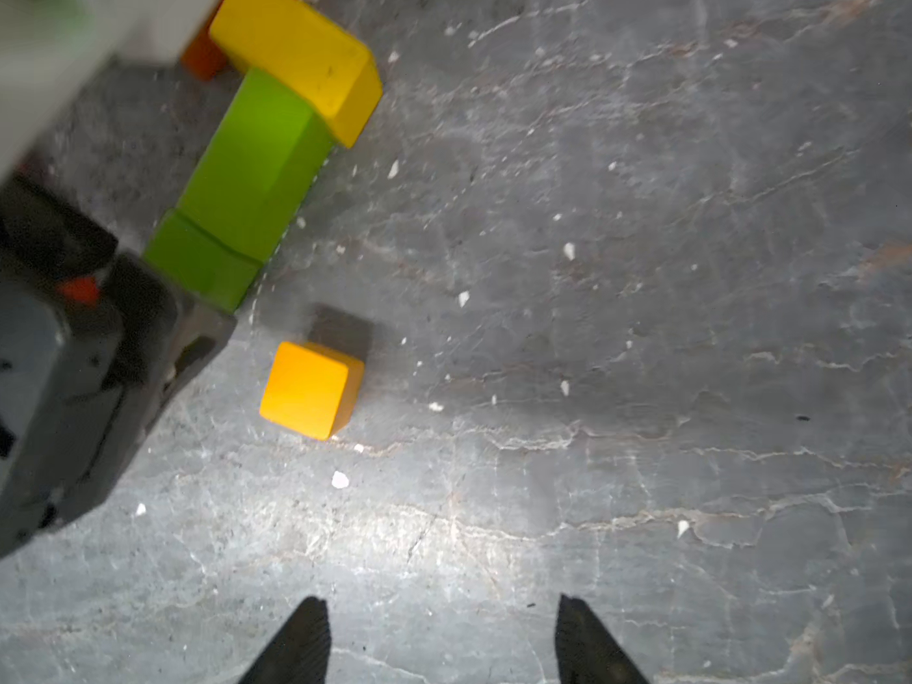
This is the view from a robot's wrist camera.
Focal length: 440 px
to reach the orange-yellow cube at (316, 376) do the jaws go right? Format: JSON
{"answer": false}
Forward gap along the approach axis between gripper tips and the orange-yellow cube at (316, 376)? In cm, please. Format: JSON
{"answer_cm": 8.9}
